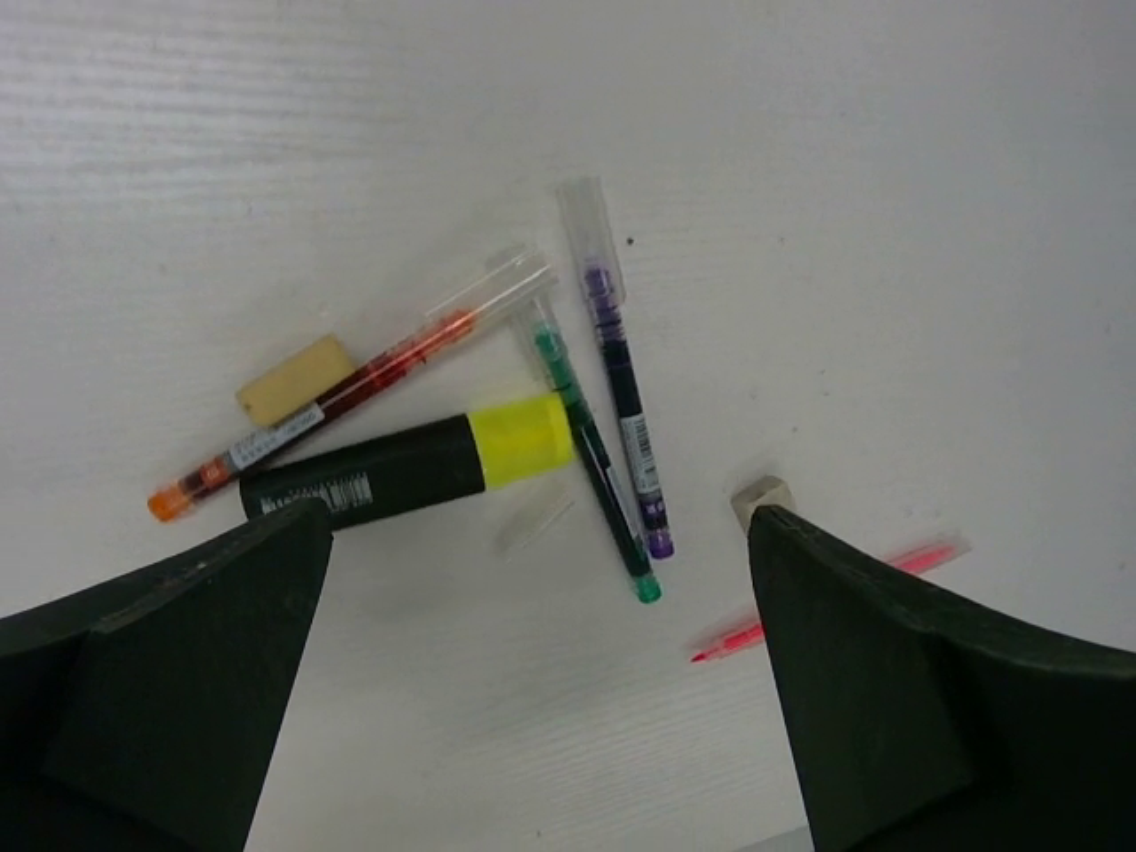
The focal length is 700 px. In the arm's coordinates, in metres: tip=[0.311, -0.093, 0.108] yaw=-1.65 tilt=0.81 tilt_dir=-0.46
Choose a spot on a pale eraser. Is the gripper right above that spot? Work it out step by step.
Pale eraser: at (316, 368)
Going straight down, the gripper lands at: (456, 457)
Offset right in the image ≈ -0.040 m
Offset up in the image ≈ 0.029 m
Image right, in the arm's axes = (cos(yaw), sin(yaw)) = (cos(-1.65), sin(-1.65)) = (-0.079, -0.997)
Image up, in the arm's axes = (-sin(yaw), cos(yaw)) = (0.997, -0.079)
Move = offset right * image right + offset up * image up = -0.040 * (-0.079, -0.997) + 0.029 * (0.997, -0.079) = (0.032, 0.038) m
Goal = tip + move = (0.311, -0.093) + (0.032, 0.038) = (0.343, -0.055) m
Length of the move = sqrt(0.032^2 + 0.038^2) = 0.050 m
Lined up (within 0.02 m)? 0.050 >= 0.02, so no
